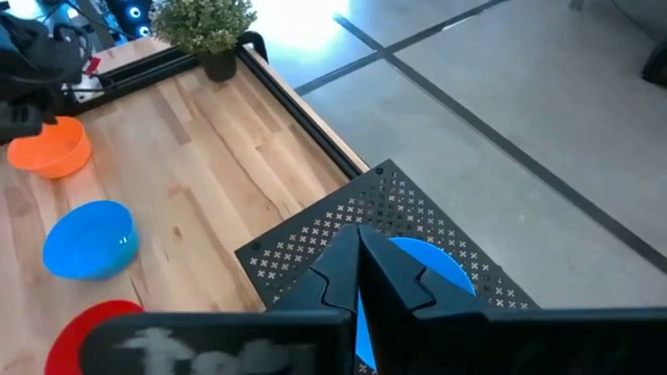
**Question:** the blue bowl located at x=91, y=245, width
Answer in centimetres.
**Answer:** 12

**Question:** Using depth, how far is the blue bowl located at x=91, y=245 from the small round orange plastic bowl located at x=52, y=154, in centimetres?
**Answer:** 22

